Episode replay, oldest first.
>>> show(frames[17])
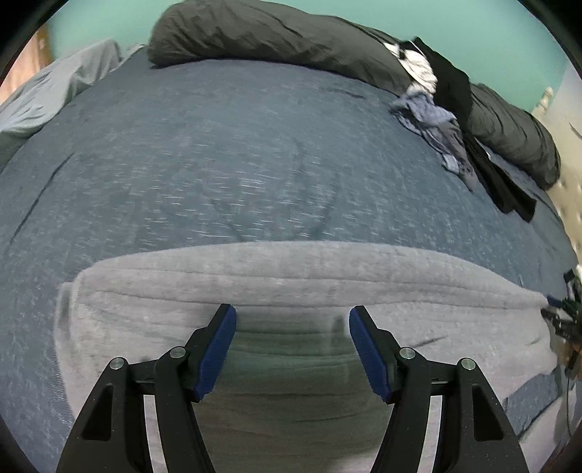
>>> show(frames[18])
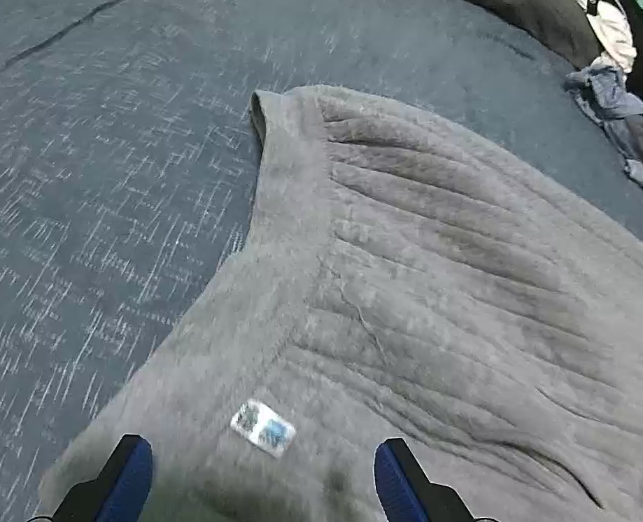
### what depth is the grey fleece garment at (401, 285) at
Roughly 20.6 centimeters.

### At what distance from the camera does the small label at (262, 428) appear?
Roughly 15.4 centimeters.

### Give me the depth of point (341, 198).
Roughly 22.8 centimeters.

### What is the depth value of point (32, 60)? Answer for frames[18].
Roughly 26.5 centimeters.

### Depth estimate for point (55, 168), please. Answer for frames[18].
Roughly 20.8 centimeters.

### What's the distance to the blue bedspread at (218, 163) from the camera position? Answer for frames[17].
Roughly 21.9 centimeters.

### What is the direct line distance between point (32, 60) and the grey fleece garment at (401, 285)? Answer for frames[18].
Roughly 32.6 centimeters.

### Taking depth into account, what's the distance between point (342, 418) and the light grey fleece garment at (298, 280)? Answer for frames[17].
Roughly 10.9 centimeters.

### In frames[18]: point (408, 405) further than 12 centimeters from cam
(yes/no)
Yes.

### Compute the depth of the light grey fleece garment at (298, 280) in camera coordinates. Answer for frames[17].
Roughly 15.4 centimeters.

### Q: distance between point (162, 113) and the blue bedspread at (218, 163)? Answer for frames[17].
Roughly 18.5 centimeters.

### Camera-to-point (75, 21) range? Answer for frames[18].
Roughly 31.7 centimeters.

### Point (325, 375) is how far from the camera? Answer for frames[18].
Roughly 17.4 centimeters.

